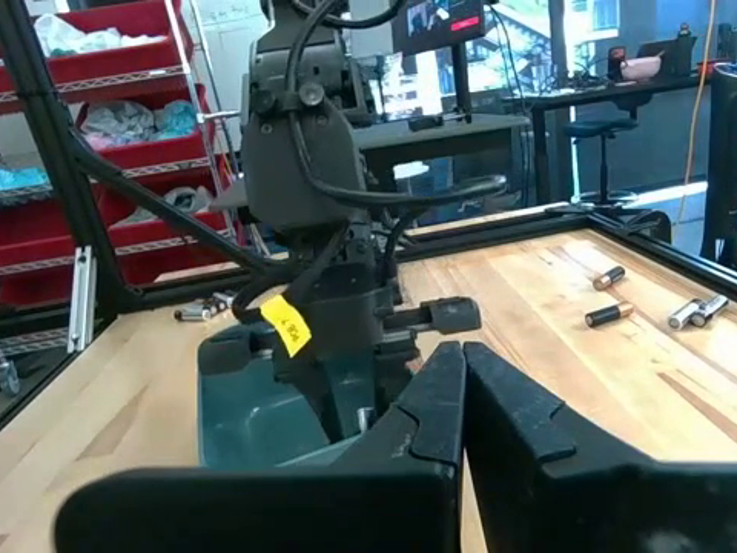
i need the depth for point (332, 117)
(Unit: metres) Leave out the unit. 0.25
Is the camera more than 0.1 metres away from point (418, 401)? no
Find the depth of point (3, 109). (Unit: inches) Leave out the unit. 74
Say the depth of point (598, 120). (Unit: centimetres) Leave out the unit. 334
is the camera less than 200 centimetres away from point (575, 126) no
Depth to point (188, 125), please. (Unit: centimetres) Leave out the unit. 172
